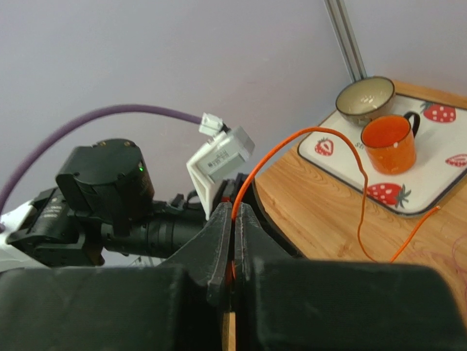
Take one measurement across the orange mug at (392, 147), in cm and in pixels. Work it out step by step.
Physical size ≈ 11.5 cm
Endpoints: (388, 115), (397, 173)
Apparent size = sqrt((397 - 388)^2 + (173 - 115)^2) = 59 px
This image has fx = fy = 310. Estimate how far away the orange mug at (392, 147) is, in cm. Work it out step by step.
Depth = focal length * physical size / apparent size = 310 * 11.5 / 59 = 60.4 cm
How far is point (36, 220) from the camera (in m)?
0.31
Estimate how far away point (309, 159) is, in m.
0.77
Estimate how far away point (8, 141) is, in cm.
61.5
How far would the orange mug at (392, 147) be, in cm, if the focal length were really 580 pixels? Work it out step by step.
Depth = focal length * physical size / apparent size = 580 * 11.5 / 59 = 113.1 cm
